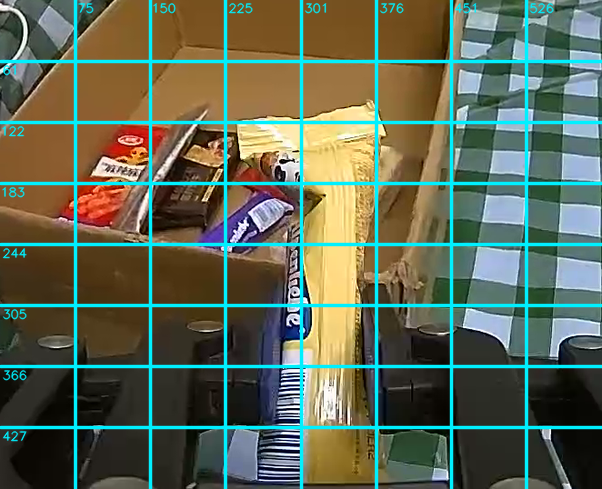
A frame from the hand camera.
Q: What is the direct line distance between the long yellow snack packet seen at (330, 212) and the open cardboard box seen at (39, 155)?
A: ~0.369 m.
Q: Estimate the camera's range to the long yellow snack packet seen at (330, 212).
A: ~0.147 m.
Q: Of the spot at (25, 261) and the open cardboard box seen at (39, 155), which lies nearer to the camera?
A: The spot at (25, 261).
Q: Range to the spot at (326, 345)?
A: ~0.123 m.
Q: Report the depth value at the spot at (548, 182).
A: ~0.516 m.
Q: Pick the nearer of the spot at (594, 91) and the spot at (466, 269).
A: The spot at (466, 269).
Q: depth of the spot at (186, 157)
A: ~0.512 m.
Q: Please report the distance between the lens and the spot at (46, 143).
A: ~0.464 m.
